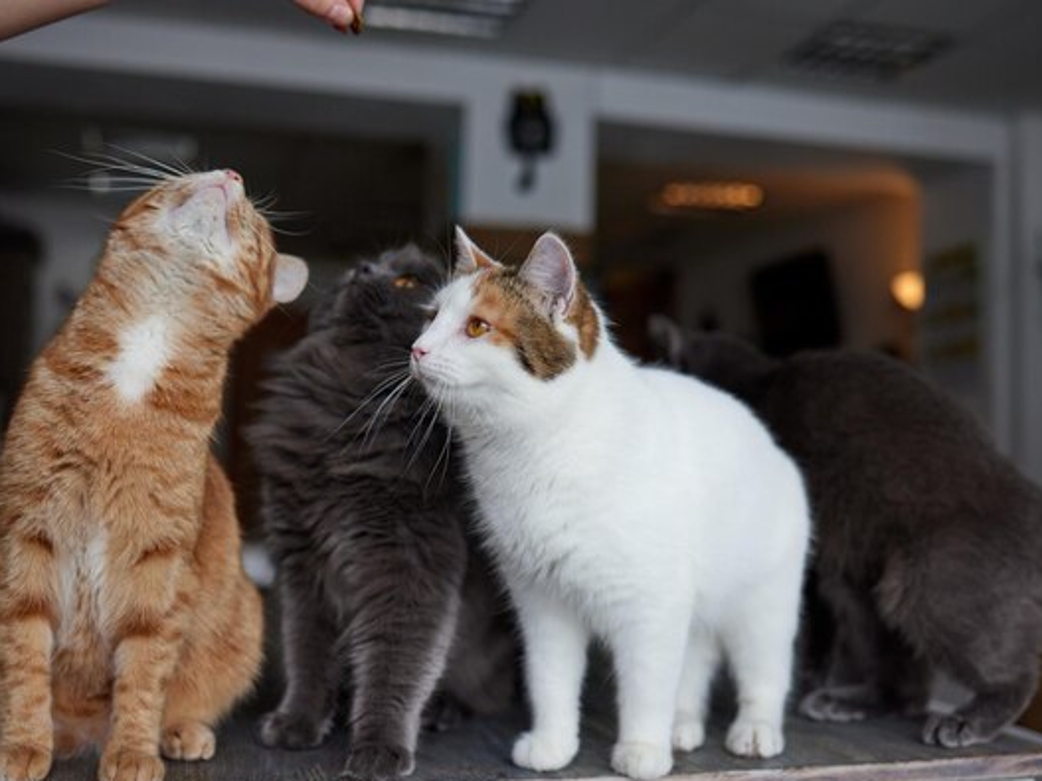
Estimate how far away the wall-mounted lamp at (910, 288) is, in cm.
644.1
